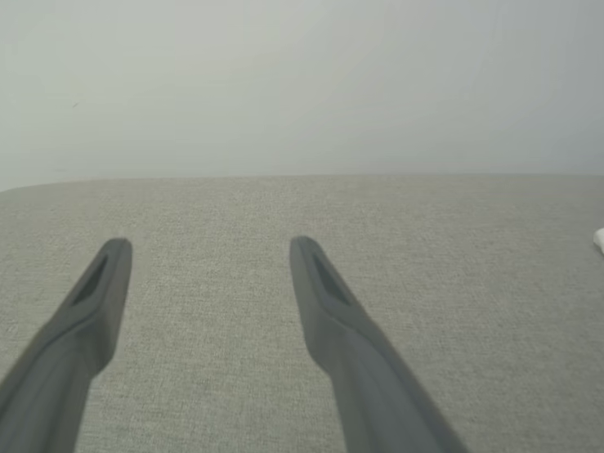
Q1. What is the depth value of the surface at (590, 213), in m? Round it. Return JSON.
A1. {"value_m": 0.37}

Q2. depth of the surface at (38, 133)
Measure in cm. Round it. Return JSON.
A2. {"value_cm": 60}

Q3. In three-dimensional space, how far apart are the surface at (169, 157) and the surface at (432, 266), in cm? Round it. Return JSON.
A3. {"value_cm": 47}

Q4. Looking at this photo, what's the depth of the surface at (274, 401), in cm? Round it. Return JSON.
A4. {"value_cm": 20}

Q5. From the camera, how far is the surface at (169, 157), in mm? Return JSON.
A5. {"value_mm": 626}

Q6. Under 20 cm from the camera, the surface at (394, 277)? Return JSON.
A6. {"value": false}

